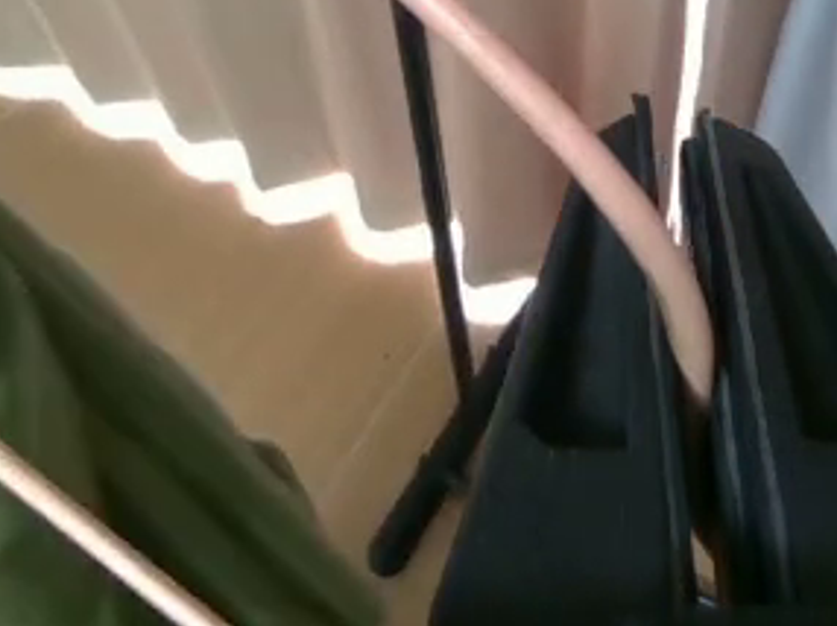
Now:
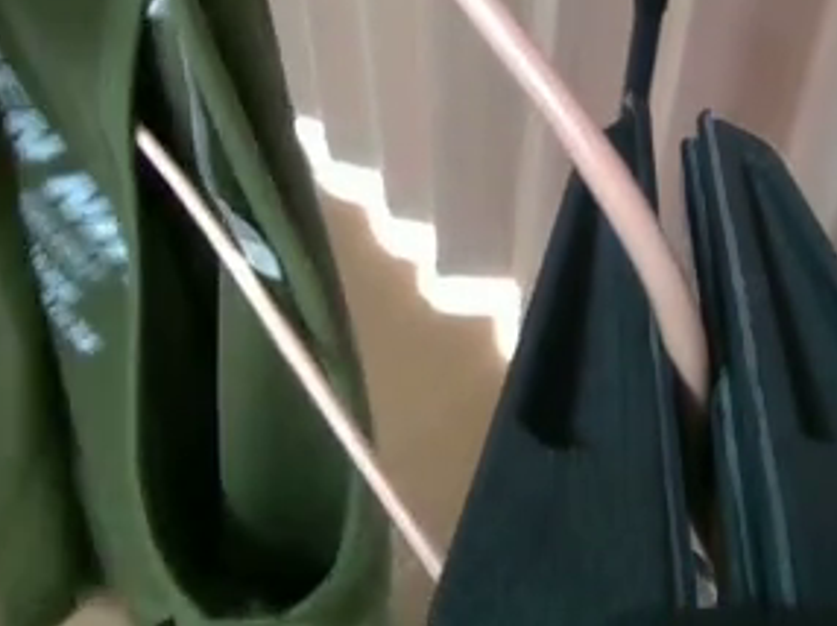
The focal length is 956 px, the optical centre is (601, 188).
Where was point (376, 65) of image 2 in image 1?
out of view
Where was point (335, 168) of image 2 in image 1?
[97, 107]
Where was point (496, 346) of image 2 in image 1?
[340, 248]
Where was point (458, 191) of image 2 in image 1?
[243, 98]
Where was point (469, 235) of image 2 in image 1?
[273, 141]
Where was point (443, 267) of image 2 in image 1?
[256, 182]
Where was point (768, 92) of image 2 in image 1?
out of view
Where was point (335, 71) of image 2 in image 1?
out of view
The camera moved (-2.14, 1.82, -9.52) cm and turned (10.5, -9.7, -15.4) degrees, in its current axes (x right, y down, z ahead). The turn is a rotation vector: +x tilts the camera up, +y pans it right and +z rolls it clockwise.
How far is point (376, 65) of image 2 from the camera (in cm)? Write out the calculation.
Same point in image 1: out of view, so can't triangulate
Estimated depth ≈ 128.7 cm
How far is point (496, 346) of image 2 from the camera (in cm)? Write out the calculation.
Same point in image 1: (340, 248)
Lens distortion: small
Corrected for the turn = (340, 248) rotated by (-10.5, 9.7, 15.4) degrees = (473, 371)
Disparity in y = 371 − 346 = 25 px
Pixels from centre = 371 − 188 = 183 px
Depth = (focal length × move down − pixels from centre × move ahead) ÷ disparity = (956 × 1.82 − 183 × (-9.52)) ÷ 25 = (1739.92 − (-1742.16)) ÷ 25 = 3482.08 ÷ 25 = 139.3 cm
